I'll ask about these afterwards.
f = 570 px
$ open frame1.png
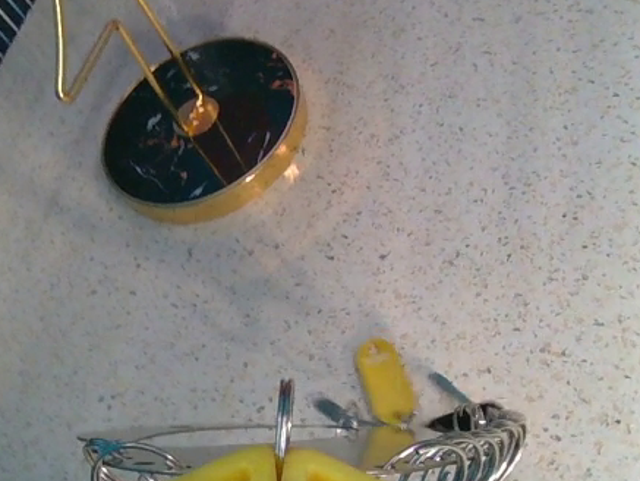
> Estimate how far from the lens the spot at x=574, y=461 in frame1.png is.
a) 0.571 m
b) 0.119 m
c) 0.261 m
c
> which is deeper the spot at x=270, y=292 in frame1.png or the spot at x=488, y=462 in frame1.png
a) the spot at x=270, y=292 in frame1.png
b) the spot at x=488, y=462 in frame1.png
a
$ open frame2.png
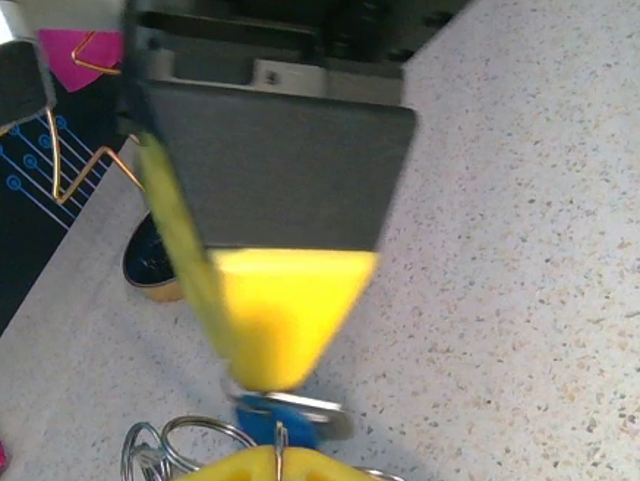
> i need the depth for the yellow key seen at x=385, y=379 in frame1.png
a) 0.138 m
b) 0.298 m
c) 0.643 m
b
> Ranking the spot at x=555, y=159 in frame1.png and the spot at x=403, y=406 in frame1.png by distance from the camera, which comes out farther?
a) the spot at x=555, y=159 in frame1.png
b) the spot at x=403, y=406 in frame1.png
a
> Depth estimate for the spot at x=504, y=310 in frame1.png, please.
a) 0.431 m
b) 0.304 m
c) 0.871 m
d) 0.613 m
b
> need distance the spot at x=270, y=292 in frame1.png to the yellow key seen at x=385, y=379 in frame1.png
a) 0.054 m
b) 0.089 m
b
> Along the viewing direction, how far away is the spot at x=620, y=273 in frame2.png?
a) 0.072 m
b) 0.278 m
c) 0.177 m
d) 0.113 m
b
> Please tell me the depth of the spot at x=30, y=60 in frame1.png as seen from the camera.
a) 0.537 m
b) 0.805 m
a
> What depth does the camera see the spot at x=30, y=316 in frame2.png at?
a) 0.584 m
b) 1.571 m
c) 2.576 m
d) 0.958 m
a
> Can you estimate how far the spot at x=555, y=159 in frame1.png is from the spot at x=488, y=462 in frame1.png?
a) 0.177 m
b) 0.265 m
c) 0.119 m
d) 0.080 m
a
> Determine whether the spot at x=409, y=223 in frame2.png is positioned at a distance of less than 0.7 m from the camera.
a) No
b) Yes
b
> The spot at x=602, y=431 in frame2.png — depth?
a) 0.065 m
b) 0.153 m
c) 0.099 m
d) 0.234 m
d
